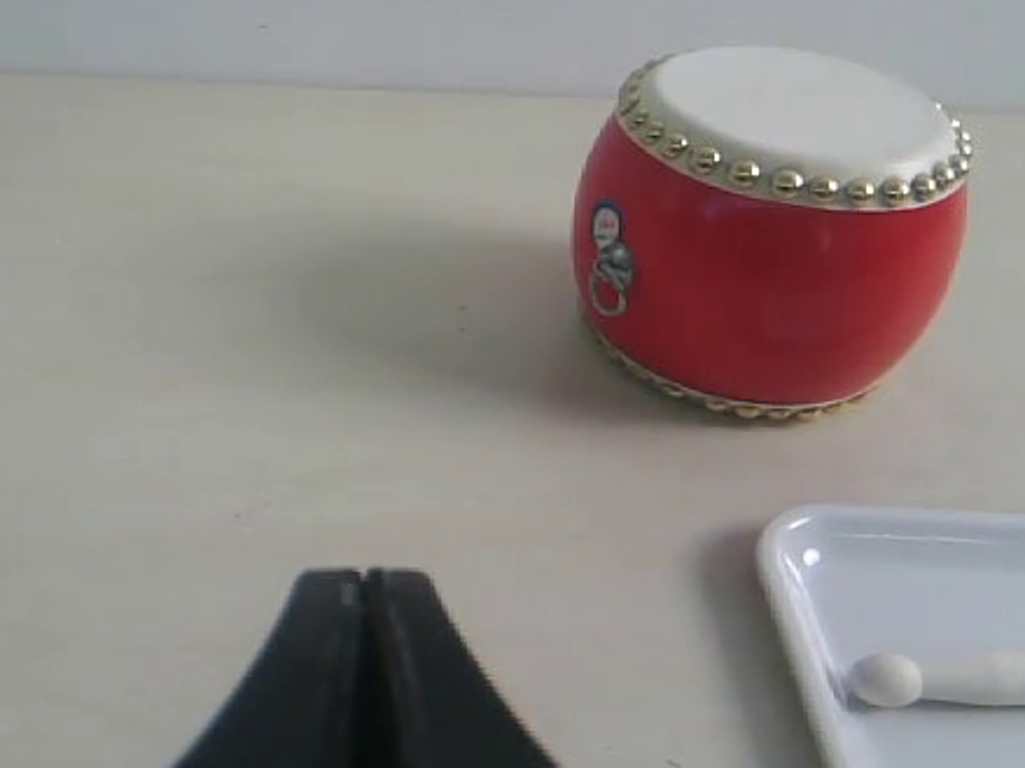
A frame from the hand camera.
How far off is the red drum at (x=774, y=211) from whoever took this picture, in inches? I'd estimate 15.0 in.
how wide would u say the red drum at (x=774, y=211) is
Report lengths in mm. About 135 mm.
